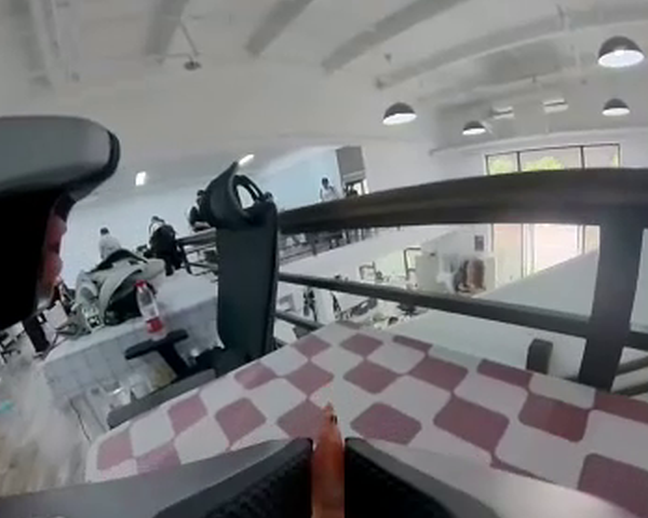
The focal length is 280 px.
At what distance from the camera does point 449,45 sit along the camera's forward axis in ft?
12.546

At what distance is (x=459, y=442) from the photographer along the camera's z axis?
0.261 m

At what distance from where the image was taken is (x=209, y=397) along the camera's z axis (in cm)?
43.6

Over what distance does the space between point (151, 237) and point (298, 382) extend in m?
2.327

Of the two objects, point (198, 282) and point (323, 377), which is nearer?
point (323, 377)

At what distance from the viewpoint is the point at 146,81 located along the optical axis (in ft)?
10.758

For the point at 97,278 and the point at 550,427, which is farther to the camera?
the point at 97,278

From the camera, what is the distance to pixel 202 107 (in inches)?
148.36

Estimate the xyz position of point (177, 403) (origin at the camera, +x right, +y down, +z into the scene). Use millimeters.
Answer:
(-264, 250, 429)

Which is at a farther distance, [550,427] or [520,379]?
[520,379]

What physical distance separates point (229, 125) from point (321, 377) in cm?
442.6

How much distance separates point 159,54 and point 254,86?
1.481 metres

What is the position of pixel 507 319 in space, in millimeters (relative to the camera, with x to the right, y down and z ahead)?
(317, 98, 427)

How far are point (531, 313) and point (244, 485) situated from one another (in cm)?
49.6

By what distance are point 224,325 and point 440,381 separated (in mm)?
760

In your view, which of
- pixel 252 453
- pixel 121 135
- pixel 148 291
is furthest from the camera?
pixel 121 135

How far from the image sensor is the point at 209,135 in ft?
12.793

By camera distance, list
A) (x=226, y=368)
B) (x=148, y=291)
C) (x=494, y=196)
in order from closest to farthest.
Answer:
(x=494, y=196) → (x=226, y=368) → (x=148, y=291)

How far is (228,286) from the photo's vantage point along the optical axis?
0.893 metres

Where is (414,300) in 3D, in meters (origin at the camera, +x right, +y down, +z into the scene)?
(0.195, 0.088, 0.586)

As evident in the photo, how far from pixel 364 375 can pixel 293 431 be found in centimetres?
15.1

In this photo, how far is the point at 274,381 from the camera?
18.14 inches

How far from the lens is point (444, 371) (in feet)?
1.291
